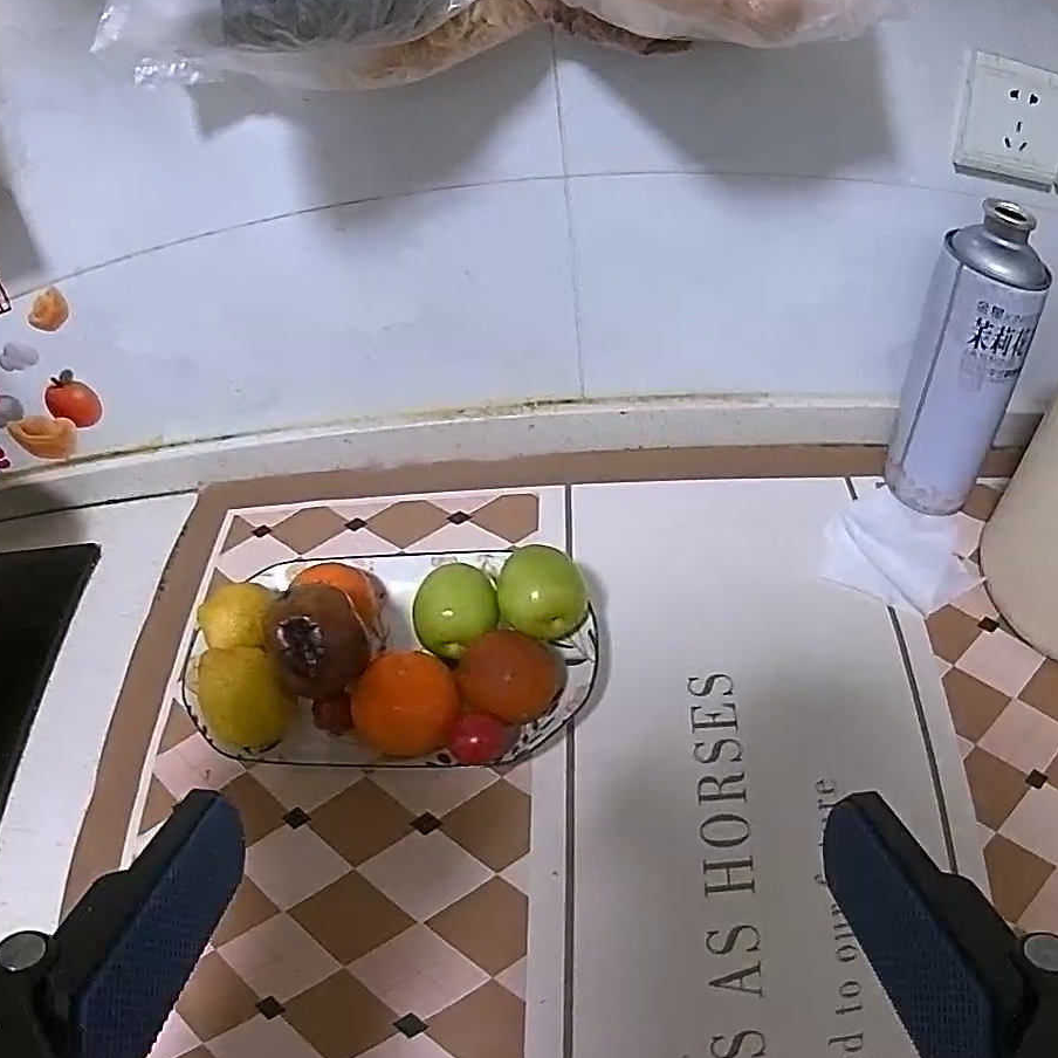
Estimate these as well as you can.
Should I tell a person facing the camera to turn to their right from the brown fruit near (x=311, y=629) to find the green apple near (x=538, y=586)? No
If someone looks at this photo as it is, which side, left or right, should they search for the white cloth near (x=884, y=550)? Right
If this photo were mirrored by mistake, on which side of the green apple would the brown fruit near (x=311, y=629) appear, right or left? Right
